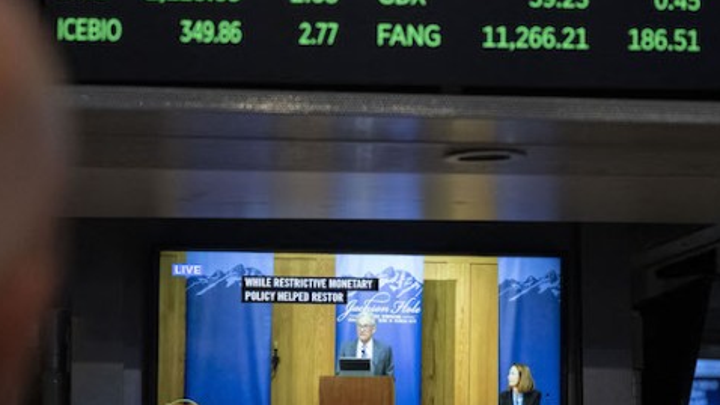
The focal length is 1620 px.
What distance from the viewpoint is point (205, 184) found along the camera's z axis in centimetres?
410

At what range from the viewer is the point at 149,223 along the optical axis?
508 cm

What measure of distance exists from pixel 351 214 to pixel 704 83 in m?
1.78

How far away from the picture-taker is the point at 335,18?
2.99 meters

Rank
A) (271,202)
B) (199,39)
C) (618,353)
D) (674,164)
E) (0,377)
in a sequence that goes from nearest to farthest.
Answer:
1. (0,377)
2. (199,39)
3. (674,164)
4. (271,202)
5. (618,353)

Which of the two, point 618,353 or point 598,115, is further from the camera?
point 618,353

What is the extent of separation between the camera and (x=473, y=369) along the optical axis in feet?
16.6

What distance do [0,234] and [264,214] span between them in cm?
395

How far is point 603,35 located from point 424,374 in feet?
7.02

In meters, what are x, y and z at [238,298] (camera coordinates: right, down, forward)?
(-0.37, 0.30, 4.96)

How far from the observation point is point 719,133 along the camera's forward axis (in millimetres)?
3259

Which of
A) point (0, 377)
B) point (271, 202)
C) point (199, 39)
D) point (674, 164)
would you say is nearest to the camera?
point (0, 377)

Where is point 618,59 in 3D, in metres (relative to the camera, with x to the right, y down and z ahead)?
(0.49, -0.27, 3.08)

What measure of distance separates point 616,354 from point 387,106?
8.00 ft

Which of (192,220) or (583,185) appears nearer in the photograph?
(583,185)

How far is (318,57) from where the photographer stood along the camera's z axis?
300cm

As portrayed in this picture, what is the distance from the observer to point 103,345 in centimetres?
501

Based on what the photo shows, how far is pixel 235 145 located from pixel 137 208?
3.78 ft

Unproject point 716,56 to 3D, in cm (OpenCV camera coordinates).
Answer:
(68, -28, 311)

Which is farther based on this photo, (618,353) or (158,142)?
(618,353)

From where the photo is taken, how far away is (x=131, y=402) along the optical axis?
16.4 ft

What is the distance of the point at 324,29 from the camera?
9.82ft

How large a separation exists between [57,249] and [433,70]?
221 centimetres
